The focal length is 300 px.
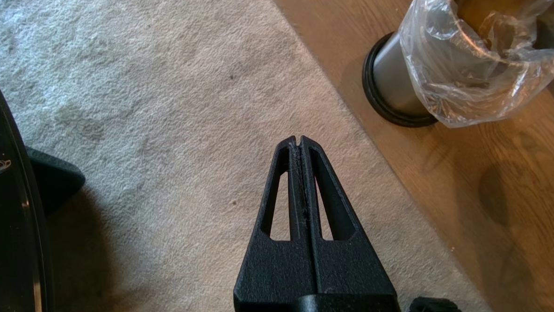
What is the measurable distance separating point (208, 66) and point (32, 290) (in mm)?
587

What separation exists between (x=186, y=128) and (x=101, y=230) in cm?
28.8

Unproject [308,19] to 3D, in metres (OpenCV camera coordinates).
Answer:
(0.075, -0.328, 0.746)

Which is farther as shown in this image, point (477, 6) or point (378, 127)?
point (378, 127)

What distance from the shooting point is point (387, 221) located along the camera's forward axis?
0.681m

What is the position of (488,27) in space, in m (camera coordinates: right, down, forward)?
(0.339, -0.206, 0.500)

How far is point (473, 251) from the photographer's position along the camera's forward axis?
0.683 meters

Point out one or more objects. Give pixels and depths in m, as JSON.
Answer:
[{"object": "bin", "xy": [396, 79], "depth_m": 0.630}]

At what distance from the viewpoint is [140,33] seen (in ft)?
2.350

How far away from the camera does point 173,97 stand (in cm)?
69.7

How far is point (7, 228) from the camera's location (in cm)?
21.4

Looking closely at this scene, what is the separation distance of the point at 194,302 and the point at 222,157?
0.316 m

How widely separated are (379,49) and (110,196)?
2.269 feet

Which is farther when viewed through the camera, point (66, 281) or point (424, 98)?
point (66, 281)

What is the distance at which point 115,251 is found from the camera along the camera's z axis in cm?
64.9

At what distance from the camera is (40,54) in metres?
0.702

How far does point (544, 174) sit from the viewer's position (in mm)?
713

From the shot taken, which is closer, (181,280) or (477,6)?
(477,6)
